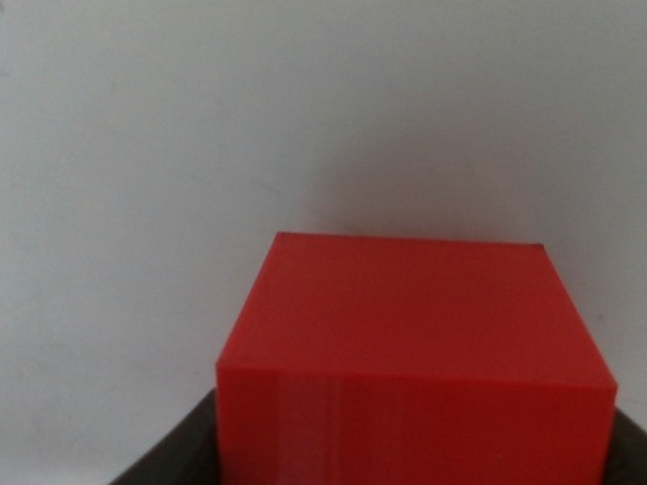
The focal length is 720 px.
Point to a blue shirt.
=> No blue shirt in view
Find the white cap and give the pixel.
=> No white cap in this image
